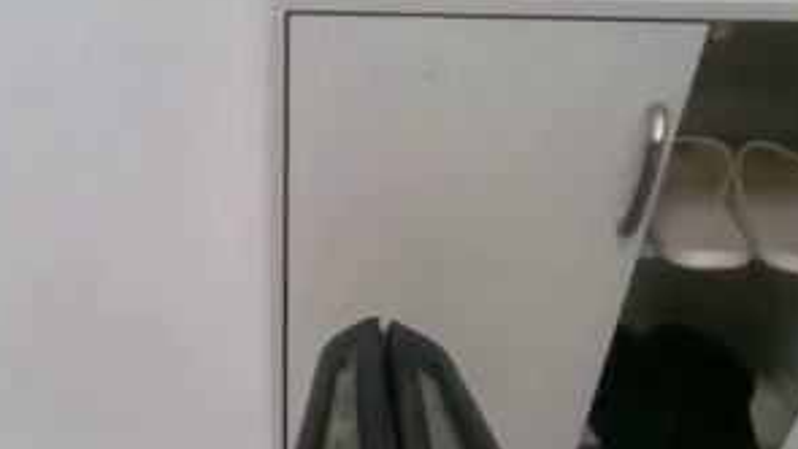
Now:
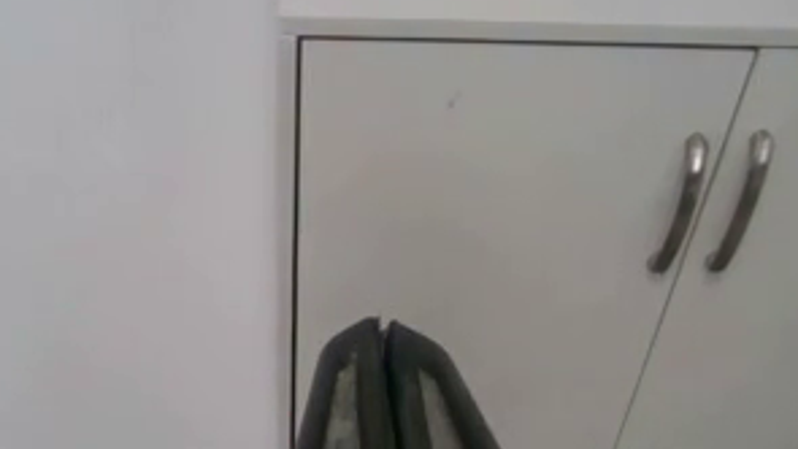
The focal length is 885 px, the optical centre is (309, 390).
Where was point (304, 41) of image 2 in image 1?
[291, 17]
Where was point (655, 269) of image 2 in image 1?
[623, 232]
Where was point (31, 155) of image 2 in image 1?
[35, 139]
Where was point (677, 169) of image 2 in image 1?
[640, 137]
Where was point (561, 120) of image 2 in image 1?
[531, 91]
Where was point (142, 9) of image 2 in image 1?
out of view
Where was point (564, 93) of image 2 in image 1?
[533, 65]
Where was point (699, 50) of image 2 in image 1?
[657, 24]
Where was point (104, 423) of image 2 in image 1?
[105, 401]
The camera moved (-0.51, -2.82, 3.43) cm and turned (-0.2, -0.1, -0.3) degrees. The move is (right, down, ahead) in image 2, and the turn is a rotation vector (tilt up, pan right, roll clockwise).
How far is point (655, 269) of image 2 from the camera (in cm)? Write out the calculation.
Same point in image 1: (623, 232)
Lens distortion: small
Without the rotation = (623, 232) rotated by (0.2, 0.1, 0.3) degrees = (626, 230)
Parallax in y = 230 - 269 = -39 px
Pixels from centre = 230 - 390 = -160 px
Depth = (focal length × move down - pixels from centre × move ahead) / parallax = (885 × (-2.82) - (-160) × 3.43) / (-39) = (-2495.7 - (-548.8)) / (-39) = -1946.9 / (-39) = 49.9 cm
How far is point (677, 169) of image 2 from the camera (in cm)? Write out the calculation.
Same point in image 1: (640, 137)
Lens distortion: small
Without the rotation = (640, 137) rotated by (0.2, 0.1, 0.3) degrees = (643, 135)
Parallax in x = 643 - 677 = -34 px
Pixels from centre = 643 - 309 = 334 px
Depth = (focal length × move right - pixels from centre × move ahead) / parallax = (885 × (-0.51) - 334 × 3.43) / (-34) = (-451.35 - 1145.62) / (-34) = -1596.97 / (-34) = 47.0 cm
